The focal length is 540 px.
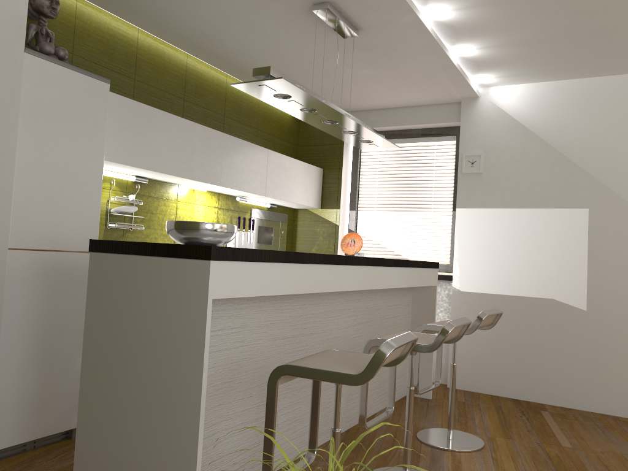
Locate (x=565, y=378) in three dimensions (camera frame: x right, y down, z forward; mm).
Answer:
(2083, 1180, 4501)

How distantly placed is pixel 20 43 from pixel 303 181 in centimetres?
310

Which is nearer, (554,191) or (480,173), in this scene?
(554,191)

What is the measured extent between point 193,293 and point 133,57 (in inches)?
102

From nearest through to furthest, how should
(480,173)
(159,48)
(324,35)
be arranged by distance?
(324,35), (159,48), (480,173)

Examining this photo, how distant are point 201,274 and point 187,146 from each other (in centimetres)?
221

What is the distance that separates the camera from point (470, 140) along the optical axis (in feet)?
16.4

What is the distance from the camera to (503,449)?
335 cm

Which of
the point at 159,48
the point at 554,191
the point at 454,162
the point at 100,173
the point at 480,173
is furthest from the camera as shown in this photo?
the point at 454,162

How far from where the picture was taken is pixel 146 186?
4.10 meters

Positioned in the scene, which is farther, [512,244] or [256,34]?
[512,244]

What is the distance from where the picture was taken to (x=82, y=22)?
357 centimetres

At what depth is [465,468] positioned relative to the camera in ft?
9.84

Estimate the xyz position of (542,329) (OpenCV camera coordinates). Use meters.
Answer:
(1.94, 0.80, 4.61)

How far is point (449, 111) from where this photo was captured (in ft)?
17.2

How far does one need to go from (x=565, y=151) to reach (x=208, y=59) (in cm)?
309

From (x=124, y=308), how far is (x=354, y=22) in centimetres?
242

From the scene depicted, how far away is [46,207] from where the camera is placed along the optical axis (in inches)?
113

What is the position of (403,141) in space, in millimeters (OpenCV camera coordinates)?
(928, -973, 5618)

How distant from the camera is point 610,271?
4.39 meters

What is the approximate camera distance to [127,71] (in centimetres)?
391

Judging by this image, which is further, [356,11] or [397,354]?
[356,11]

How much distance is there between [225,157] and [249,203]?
0.89 m
